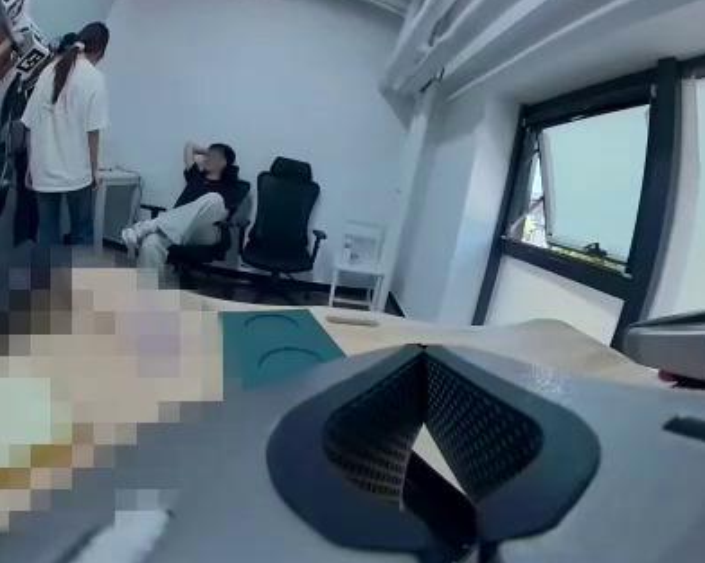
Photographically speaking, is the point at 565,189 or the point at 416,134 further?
the point at 416,134

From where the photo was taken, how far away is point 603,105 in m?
0.712

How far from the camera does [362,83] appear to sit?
209.5 centimetres

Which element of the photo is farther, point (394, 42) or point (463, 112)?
point (394, 42)

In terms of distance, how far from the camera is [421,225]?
2166mm

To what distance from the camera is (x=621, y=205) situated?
846 millimetres

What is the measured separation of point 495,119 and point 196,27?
2.739 meters

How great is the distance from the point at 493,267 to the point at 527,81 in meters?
1.131

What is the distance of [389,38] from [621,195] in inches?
97.13

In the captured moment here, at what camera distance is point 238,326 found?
408 mm

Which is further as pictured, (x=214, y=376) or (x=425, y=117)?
(x=425, y=117)

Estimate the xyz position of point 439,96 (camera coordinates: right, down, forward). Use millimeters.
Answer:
(695, -1590, 1892)

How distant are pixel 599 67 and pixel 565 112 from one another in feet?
1.097

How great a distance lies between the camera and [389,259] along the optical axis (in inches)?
87.23

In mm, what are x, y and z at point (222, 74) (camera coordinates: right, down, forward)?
(-1265, -1706, 1942)

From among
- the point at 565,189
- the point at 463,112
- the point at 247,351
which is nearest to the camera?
the point at 247,351

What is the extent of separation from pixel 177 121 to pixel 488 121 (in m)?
2.545

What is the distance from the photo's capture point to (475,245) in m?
1.525

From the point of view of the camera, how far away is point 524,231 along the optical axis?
1544mm

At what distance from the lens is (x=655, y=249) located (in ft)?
1.828

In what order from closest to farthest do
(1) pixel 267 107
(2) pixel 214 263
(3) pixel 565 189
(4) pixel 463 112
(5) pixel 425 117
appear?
(3) pixel 565 189
(4) pixel 463 112
(5) pixel 425 117
(1) pixel 267 107
(2) pixel 214 263

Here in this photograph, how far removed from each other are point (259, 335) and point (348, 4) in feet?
9.816

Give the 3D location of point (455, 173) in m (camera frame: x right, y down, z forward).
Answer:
(0.670, -0.707, 1.600)
